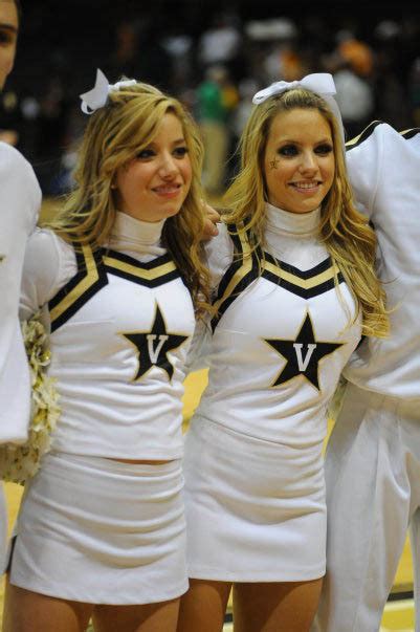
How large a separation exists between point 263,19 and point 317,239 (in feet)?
68.1

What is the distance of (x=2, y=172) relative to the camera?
372cm

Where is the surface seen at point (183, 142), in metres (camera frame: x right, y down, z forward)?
(-0.06, -0.40, 4.50)

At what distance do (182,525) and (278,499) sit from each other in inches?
14.1

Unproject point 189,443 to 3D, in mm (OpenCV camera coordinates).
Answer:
(-52, 319, 4841)

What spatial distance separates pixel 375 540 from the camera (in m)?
5.01

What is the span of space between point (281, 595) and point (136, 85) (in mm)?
1297

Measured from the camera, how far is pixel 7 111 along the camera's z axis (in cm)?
1868

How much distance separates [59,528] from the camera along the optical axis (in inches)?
166

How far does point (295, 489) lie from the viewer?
4.74 meters

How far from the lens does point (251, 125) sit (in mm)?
5015

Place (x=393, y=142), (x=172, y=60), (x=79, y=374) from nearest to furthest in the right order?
(x=79, y=374) → (x=393, y=142) → (x=172, y=60)

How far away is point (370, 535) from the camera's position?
4.99 metres

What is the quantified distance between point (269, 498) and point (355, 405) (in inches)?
22.2

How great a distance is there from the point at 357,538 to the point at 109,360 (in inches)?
40.8

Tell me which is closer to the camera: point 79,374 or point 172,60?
point 79,374

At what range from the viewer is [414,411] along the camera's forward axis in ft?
16.6

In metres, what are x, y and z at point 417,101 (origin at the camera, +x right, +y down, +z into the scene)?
(1.95, -2.02, 18.22)

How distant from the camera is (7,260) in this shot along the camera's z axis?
3.77 meters

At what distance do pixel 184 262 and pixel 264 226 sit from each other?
14.6 inches

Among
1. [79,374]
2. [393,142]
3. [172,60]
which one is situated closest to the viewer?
[79,374]

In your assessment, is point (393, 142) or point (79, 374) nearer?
point (79, 374)

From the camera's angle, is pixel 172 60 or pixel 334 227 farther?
pixel 172 60
